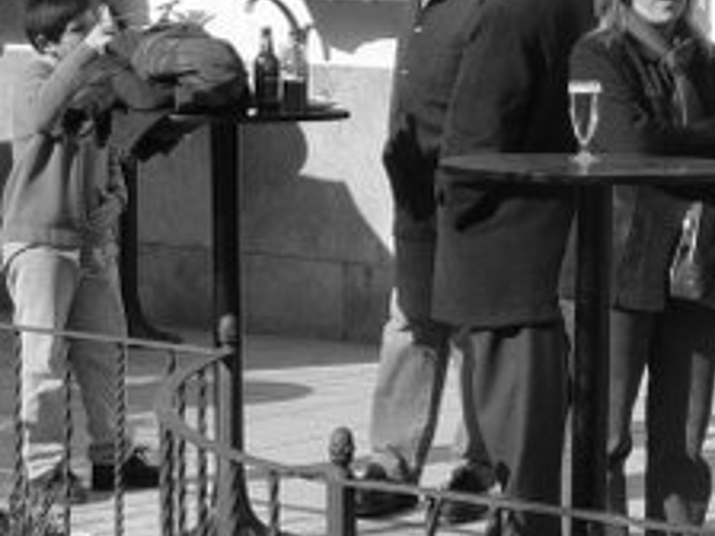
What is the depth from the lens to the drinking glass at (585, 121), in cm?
1064.4
